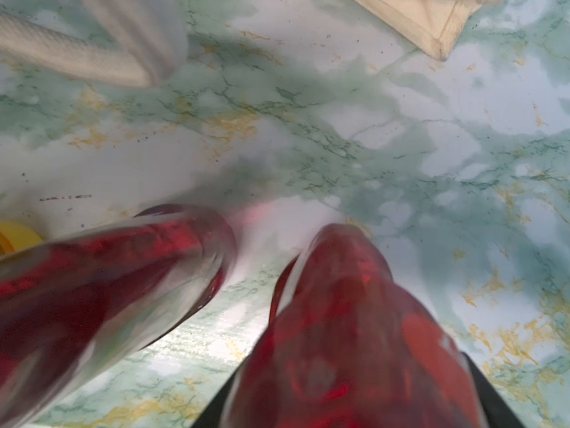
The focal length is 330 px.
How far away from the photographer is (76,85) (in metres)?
0.217

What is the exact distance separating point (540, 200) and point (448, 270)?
0.086 m

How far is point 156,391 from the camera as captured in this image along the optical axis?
0.710 feet

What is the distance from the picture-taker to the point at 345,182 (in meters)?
0.213

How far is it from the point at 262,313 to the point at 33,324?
14.7 centimetres

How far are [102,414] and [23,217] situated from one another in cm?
11.4

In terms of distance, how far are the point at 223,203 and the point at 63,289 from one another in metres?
0.132

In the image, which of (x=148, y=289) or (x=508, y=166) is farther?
(x=508, y=166)

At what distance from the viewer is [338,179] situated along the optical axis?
21.3 centimetres

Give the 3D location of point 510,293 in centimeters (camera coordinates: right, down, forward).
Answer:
(16.0, 5.3, 20.9)

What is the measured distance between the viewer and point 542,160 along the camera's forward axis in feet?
0.679

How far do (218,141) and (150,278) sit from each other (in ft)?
0.395

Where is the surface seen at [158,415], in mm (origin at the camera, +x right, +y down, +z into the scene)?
(-70, 108, 217)

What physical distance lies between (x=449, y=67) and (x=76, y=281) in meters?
0.234

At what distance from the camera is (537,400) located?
8.21 inches

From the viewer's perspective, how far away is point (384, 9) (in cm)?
20.6

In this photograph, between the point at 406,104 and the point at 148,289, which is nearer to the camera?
the point at 148,289

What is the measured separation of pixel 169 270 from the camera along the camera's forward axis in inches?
4.75

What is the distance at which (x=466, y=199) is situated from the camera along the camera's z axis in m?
0.210

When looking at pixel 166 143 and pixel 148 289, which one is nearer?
pixel 148 289

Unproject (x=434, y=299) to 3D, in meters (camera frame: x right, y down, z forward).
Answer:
(0.103, 0.055, 0.211)
